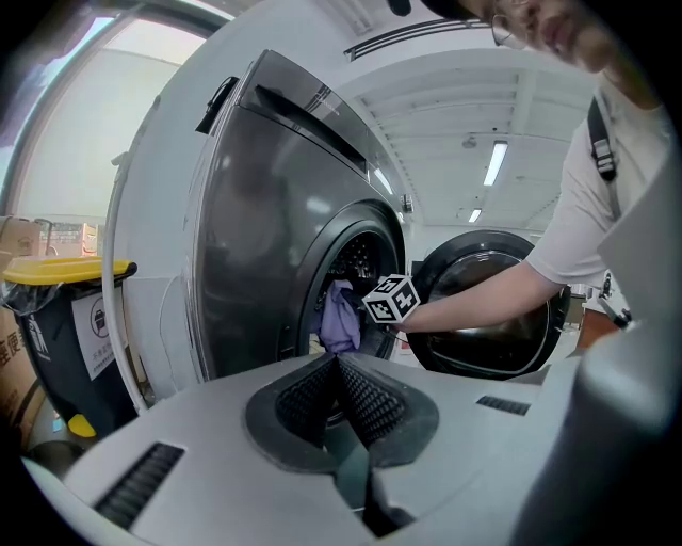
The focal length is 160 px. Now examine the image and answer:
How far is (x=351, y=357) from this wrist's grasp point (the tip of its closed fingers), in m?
0.012

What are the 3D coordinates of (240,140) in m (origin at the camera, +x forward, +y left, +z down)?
(0.097, 0.080, -0.111)

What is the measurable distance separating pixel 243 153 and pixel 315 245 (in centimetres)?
11.5

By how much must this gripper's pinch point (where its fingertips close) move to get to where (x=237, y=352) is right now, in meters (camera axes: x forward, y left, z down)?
(0.011, 0.097, 0.014)

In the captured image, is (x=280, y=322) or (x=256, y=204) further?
(x=280, y=322)

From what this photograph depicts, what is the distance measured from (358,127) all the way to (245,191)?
0.233 metres

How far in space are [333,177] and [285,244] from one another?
0.346 feet

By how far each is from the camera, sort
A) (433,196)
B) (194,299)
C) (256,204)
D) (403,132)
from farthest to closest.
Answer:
1. (433,196)
2. (403,132)
3. (256,204)
4. (194,299)

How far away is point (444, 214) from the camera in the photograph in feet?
15.548

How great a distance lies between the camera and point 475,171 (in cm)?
232.1

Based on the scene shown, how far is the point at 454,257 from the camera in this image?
38.4cm

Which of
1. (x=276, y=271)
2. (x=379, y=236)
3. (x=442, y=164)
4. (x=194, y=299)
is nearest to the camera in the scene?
(x=194, y=299)

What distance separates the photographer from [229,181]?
0.330 feet

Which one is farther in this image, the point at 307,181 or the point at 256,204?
the point at 307,181

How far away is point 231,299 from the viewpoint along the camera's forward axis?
0.381 ft

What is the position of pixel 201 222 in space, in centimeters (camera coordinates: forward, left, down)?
(9.3, 9.8, -3.9)

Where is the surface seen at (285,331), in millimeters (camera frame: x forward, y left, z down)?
(162, 56, 59)

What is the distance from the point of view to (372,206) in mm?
276

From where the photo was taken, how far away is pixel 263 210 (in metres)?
0.127

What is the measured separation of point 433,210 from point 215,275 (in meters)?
6.034

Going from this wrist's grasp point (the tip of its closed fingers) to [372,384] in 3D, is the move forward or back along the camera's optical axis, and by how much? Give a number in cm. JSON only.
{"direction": "back", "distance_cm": 3.7}

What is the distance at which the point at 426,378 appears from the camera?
6.9cm

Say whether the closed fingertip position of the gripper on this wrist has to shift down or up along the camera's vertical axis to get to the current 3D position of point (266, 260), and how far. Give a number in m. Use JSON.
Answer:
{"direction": "up", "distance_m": 0.067}

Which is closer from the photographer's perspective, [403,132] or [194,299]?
[194,299]

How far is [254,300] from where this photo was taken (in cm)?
13.2

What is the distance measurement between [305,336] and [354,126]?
319 mm

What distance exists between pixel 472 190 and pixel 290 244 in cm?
482.4
